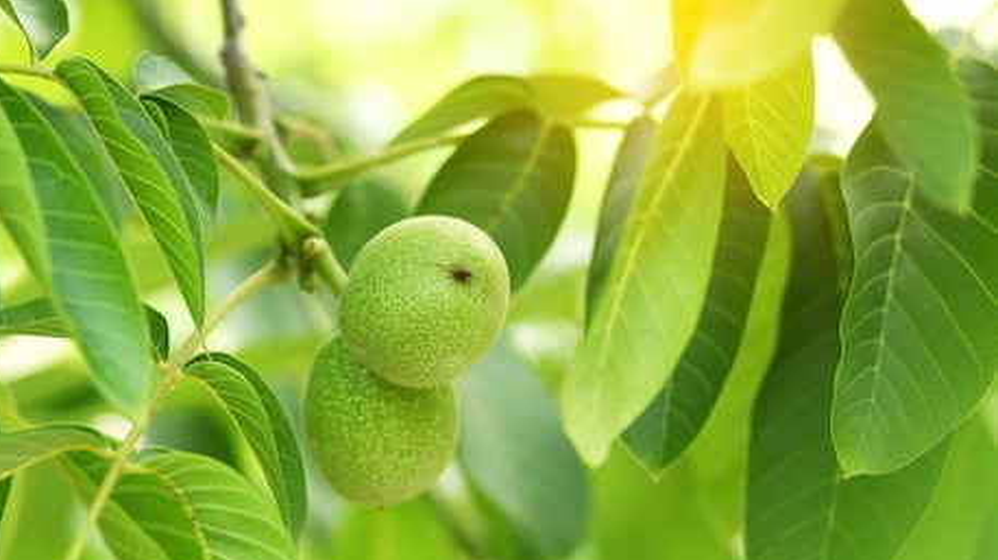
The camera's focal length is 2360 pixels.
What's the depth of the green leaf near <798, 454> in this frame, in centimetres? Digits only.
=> 58.5
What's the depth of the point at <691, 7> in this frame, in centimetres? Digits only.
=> 52.0
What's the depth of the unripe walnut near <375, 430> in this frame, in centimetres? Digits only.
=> 58.2
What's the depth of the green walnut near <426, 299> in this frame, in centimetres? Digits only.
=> 54.7
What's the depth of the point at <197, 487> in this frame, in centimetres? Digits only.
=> 52.6
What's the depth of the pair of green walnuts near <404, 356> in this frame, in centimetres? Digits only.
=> 55.7
